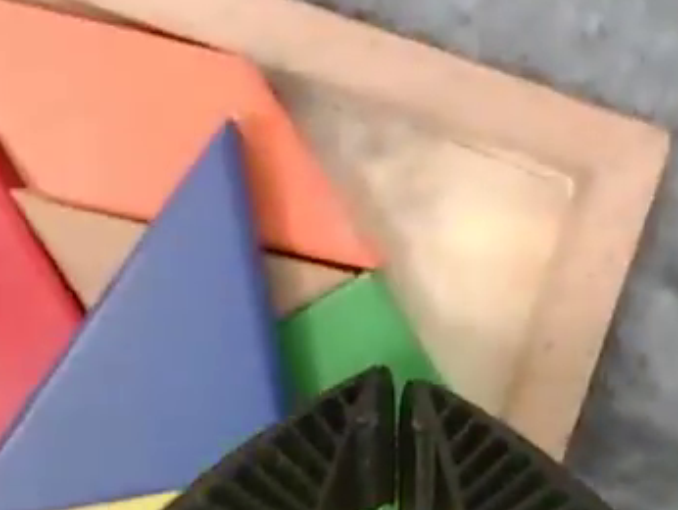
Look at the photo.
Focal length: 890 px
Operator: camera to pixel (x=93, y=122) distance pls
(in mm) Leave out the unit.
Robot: 131
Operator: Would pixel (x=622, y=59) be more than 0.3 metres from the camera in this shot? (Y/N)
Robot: N
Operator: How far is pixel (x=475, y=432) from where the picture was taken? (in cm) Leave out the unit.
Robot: 11.3
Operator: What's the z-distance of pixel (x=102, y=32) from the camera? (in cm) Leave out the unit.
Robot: 12.9
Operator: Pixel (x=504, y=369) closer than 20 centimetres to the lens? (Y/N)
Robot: Y
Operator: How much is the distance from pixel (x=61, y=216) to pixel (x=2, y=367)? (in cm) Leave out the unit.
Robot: 2.4
